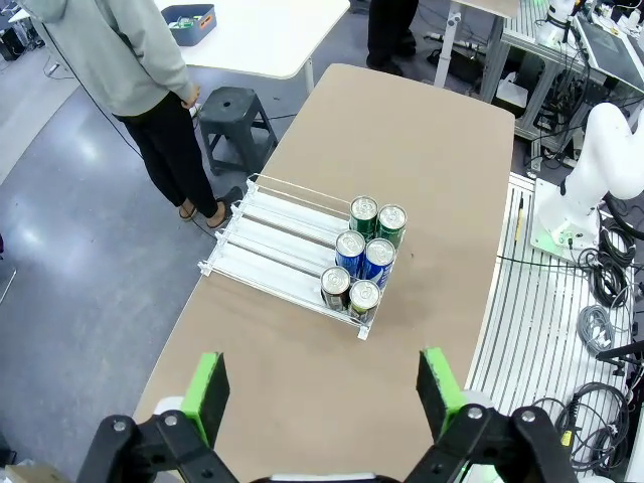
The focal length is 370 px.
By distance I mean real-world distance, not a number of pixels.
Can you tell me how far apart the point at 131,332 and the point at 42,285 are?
2.581 ft

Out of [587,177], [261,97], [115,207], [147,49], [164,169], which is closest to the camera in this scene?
[587,177]

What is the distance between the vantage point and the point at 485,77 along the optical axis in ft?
6.031

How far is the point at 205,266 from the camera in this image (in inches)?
29.45

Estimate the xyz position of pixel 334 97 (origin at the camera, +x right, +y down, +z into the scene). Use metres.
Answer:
(0.031, -0.421, 0.982)

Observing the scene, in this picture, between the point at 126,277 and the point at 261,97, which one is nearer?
the point at 126,277

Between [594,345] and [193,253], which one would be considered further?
[193,253]

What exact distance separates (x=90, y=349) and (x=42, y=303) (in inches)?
20.14

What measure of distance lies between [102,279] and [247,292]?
1.461m

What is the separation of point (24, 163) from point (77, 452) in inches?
90.99

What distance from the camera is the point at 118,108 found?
977 mm

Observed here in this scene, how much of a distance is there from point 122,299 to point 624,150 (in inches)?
82.64

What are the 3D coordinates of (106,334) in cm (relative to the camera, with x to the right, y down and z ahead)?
(-112.6, 46.9, 159.6)

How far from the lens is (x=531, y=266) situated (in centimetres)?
86.8

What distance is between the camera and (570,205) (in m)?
0.793

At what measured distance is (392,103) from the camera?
96.5cm

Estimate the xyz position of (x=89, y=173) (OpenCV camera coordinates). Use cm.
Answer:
(-161.1, -48.1, 208.7)

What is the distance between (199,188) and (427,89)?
1012 millimetres

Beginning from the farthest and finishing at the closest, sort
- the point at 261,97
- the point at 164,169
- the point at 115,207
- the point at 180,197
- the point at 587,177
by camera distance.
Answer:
the point at 261,97
the point at 115,207
the point at 180,197
the point at 164,169
the point at 587,177

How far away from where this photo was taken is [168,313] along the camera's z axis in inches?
64.77

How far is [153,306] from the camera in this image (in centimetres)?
166.1

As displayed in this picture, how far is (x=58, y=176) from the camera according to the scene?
210.3 cm

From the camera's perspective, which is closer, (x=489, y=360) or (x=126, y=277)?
(x=489, y=360)
